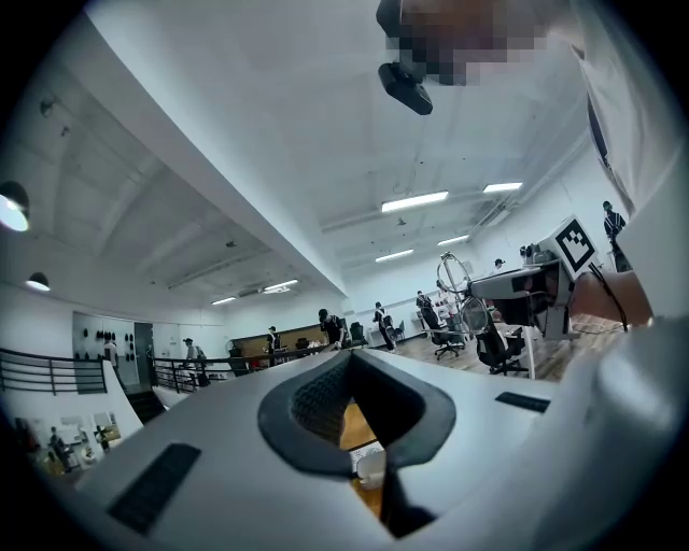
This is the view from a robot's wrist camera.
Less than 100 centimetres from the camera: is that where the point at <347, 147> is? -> No
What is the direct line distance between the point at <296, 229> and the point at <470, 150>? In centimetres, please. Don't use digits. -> Three hundred seventy-one centimetres
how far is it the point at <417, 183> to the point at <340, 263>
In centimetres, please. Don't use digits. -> Three hundred thirty-five centimetres
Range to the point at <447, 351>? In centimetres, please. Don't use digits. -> Three hundred twenty centimetres
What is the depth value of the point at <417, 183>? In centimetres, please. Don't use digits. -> Three hundred sixteen centimetres
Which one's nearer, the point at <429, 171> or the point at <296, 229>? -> The point at <296, 229>
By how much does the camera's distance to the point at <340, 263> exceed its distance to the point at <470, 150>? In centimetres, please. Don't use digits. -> Three hundred twenty centimetres
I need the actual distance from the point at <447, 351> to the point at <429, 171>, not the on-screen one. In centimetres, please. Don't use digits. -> Four hundred one centimetres
